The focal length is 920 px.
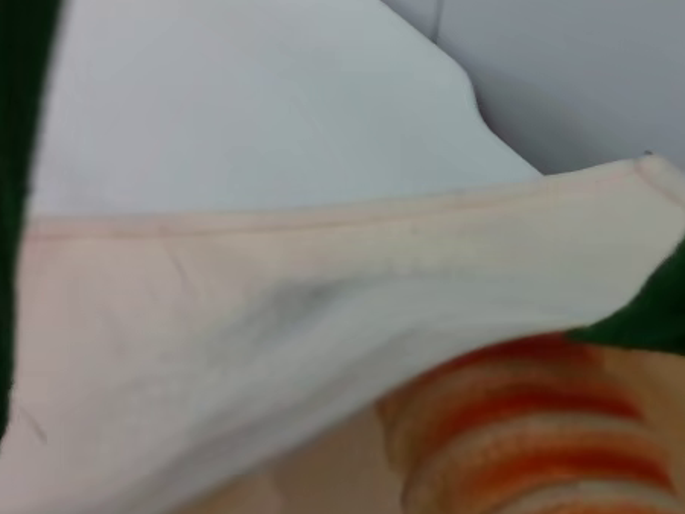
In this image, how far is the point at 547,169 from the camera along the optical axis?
20.66 inches

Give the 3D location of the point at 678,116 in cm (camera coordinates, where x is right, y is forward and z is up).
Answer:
(15.9, 43.0, 6.7)

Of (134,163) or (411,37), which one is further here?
(411,37)

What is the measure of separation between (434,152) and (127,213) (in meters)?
0.158

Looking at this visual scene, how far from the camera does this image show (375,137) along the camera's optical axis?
488 mm

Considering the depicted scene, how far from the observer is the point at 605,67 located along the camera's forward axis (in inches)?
18.06

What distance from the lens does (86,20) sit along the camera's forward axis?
1.805ft

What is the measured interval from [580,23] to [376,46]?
133 mm

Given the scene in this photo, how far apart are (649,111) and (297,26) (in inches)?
8.71

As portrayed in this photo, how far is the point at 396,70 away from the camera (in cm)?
53.3

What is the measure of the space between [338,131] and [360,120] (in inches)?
0.60

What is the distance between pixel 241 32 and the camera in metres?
0.550

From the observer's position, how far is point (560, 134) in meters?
0.504

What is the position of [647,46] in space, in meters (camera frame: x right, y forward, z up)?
(0.144, 0.430, 0.100)

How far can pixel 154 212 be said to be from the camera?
0.439 meters
